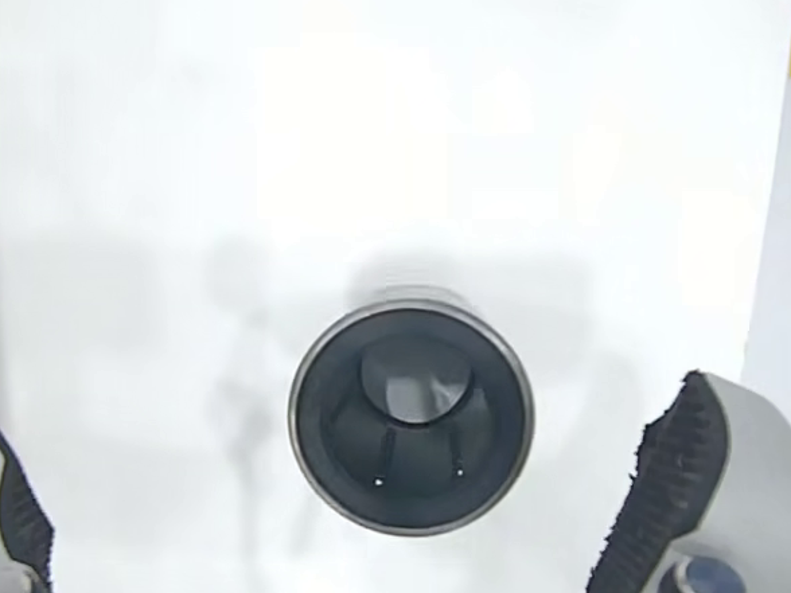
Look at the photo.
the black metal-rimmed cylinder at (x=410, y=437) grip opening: 0.05 m
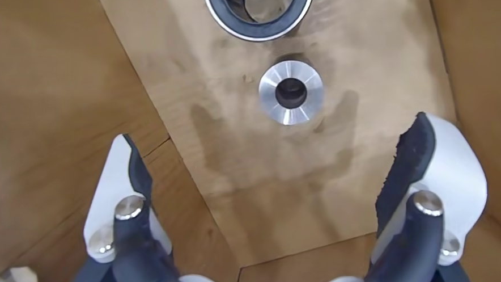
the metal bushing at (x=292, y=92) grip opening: 0.04 m
